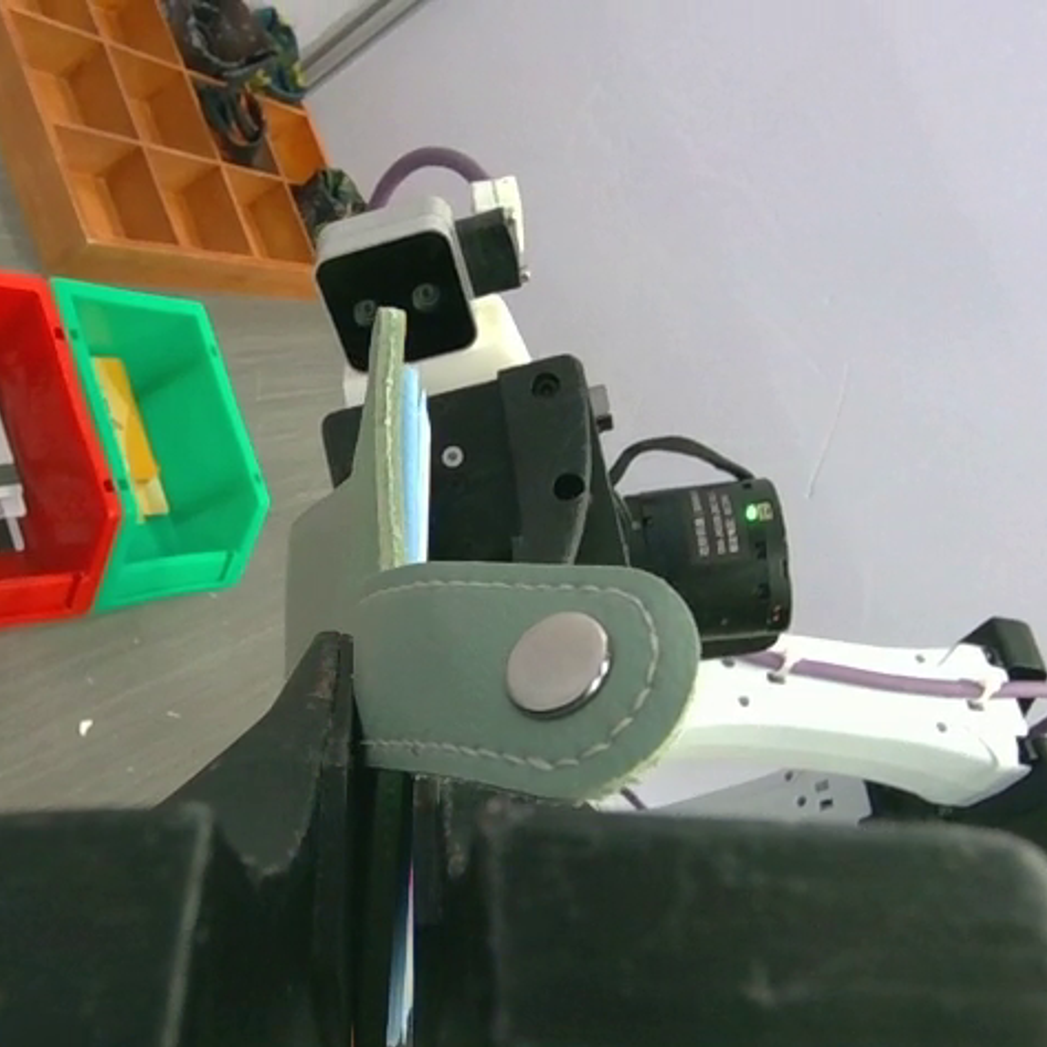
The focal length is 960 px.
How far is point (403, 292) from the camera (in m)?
0.28
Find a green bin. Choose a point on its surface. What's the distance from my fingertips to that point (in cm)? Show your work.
Where the fingertips would meet: pixel (378, 651), depth: about 14.9 cm
Green bin: pixel (204, 546), depth: about 62.1 cm
Ahead = object depth - fingertip depth = 62.1 - 14.9 = 47.2 cm
Right of the fingertips: about -12.1 cm
Down from the fingertips: about -1.1 cm
Distance = sqrt(ahead^2 + right^2 + down^2) = sqrt(47.2^2 + (-12.1)^2 + (-1.1)^2) = 48.7 cm
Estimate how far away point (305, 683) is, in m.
0.12
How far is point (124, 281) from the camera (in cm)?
67.9
